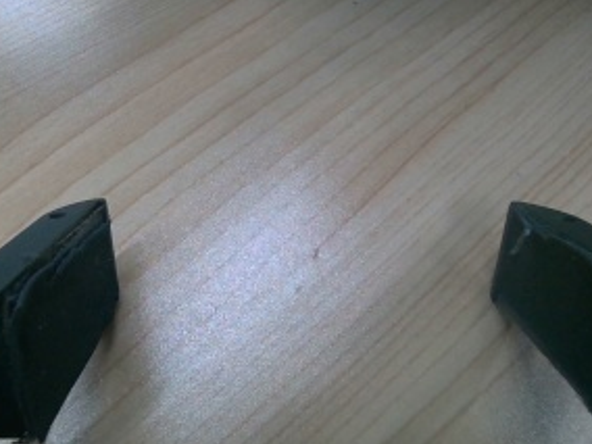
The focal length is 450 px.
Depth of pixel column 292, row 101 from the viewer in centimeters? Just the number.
12
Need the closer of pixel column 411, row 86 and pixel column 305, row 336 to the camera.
pixel column 305, row 336
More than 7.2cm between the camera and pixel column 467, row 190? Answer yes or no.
Yes.
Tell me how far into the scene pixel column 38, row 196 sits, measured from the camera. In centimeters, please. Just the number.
11
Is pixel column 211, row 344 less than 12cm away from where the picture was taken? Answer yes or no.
Yes.
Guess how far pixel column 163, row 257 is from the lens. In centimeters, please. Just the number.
10
